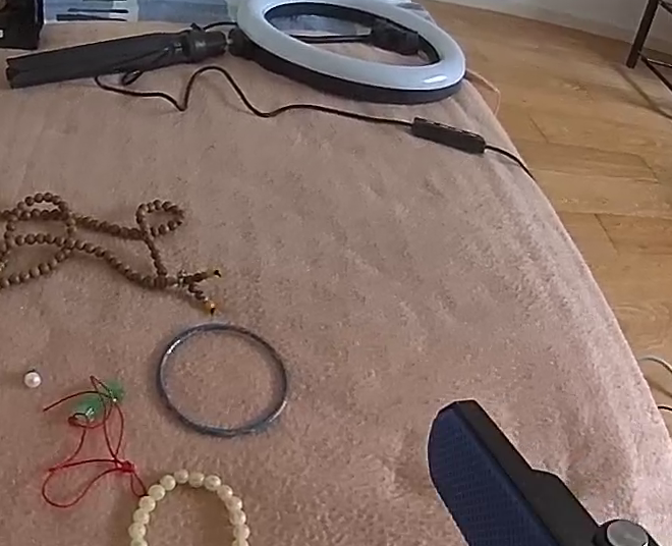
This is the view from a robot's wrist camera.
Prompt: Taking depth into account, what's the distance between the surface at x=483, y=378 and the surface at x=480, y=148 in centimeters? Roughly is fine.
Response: 25

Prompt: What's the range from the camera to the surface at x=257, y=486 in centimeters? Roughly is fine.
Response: 29

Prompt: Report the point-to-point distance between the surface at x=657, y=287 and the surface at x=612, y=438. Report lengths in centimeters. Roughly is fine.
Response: 80

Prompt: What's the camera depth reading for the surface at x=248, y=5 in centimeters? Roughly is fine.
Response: 62

